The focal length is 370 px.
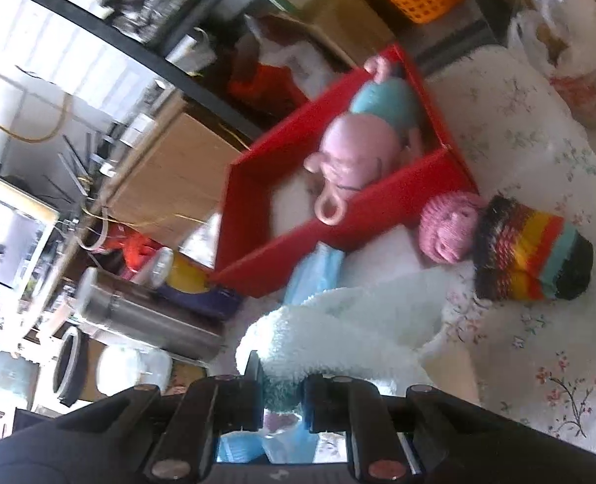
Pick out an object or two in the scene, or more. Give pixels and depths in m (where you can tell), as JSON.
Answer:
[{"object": "knitted doll", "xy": [517, 248], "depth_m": 0.209}, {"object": "towel", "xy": [339, 333]}]

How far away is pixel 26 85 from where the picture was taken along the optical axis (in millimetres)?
933

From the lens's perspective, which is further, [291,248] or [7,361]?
[7,361]

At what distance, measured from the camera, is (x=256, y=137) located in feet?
2.558

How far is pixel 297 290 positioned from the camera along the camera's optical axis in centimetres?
33.5

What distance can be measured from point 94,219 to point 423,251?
3.045 feet

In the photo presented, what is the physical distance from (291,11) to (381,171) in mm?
559

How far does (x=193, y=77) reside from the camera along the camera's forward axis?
2.191 feet

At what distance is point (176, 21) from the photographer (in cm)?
55.8

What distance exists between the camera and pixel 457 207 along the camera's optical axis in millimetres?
251

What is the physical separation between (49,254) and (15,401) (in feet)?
8.626

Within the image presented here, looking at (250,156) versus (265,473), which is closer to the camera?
(265,473)

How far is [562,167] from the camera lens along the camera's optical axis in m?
0.242

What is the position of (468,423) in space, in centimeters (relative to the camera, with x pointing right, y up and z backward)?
(3.8, -3.9, -6.8)

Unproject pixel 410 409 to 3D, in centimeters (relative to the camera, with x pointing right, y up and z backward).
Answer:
(2.8, -4.0, -7.9)

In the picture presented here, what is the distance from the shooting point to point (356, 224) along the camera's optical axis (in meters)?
0.322

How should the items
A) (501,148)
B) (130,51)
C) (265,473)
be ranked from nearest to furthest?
1. (265,473)
2. (501,148)
3. (130,51)

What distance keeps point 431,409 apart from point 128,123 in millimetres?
1016
